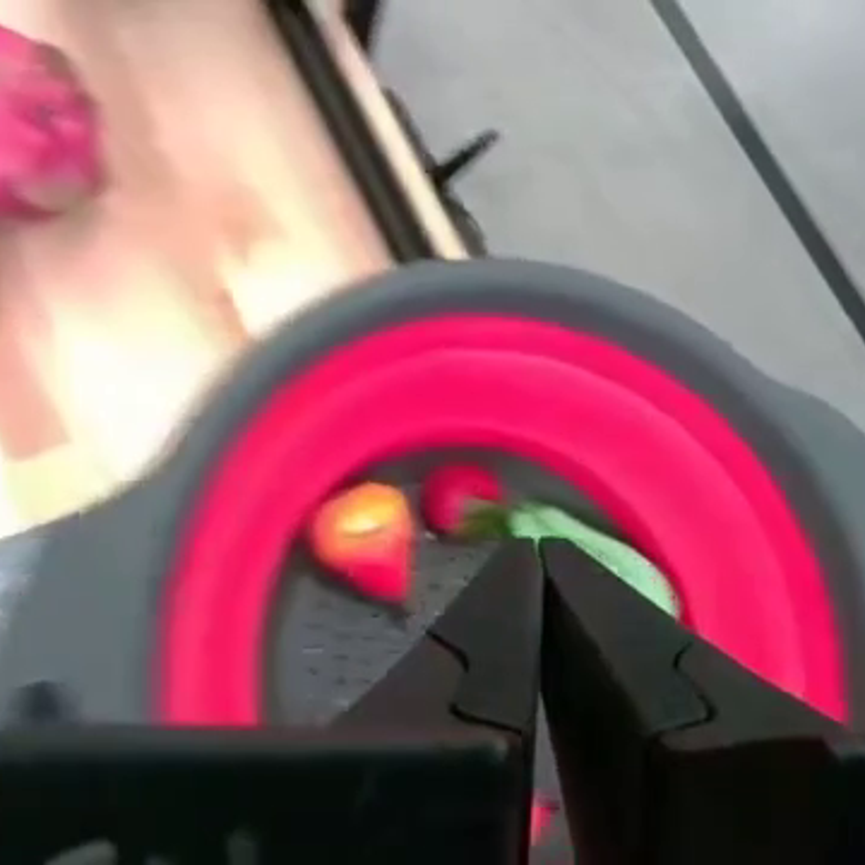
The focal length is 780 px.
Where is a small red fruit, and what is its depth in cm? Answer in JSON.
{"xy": [460, 488], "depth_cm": 25.8}
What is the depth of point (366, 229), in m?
0.46
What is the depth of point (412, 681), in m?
0.07
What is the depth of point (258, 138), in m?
0.45
